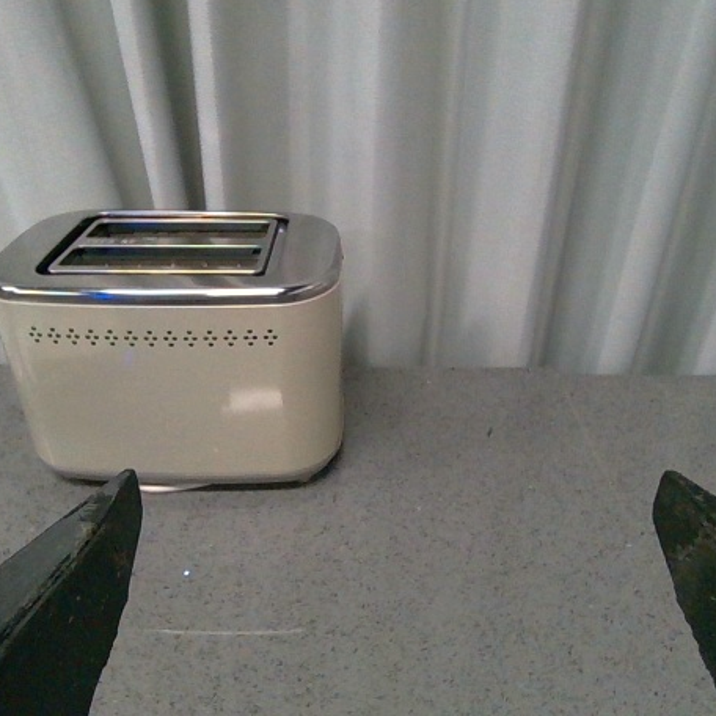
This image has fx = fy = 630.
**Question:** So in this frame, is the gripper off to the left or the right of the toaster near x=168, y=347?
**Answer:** right

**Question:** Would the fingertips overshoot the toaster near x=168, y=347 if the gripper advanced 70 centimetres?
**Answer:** yes

